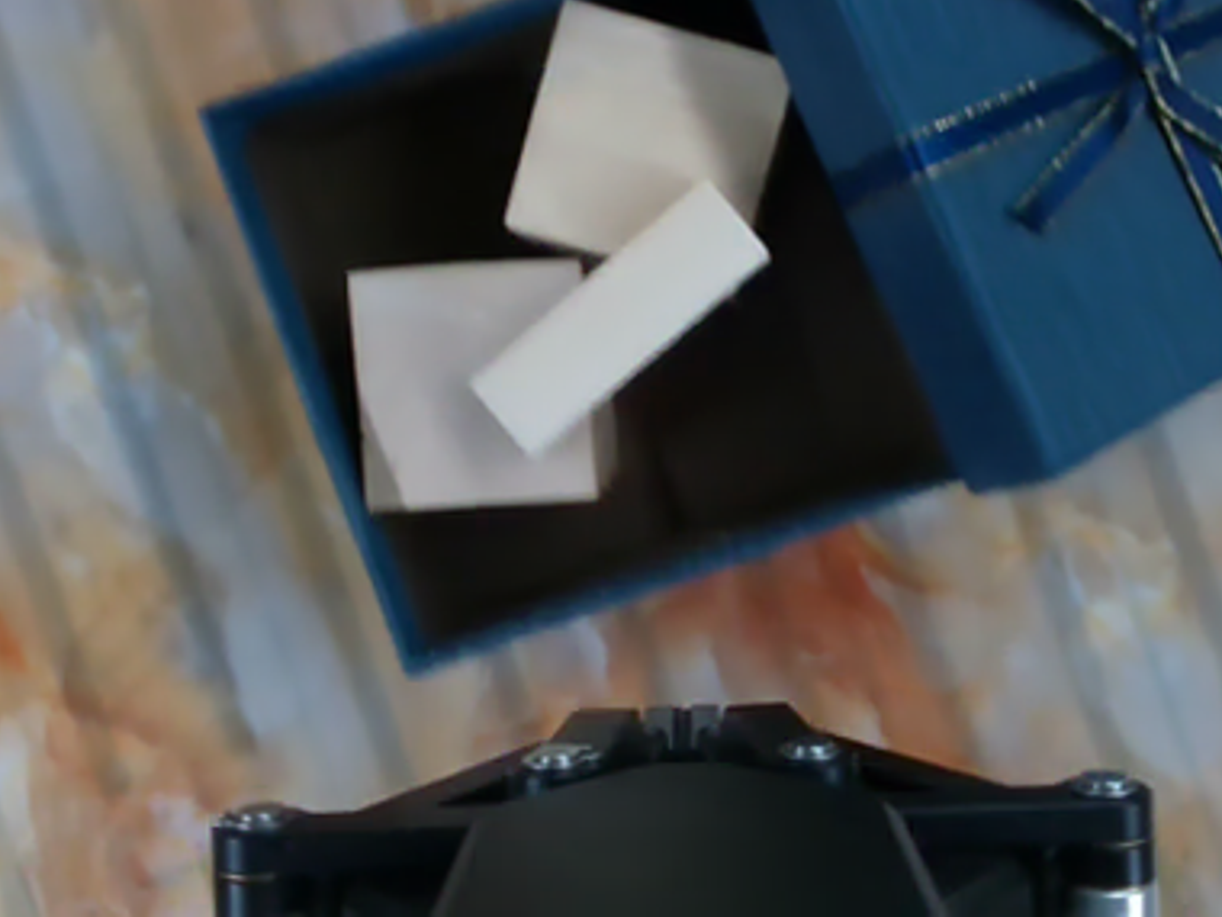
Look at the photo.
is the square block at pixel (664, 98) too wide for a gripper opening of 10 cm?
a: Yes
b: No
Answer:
b
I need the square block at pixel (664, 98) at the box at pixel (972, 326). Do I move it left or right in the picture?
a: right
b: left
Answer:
a
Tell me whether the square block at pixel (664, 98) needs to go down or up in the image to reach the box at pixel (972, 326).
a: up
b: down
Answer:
b
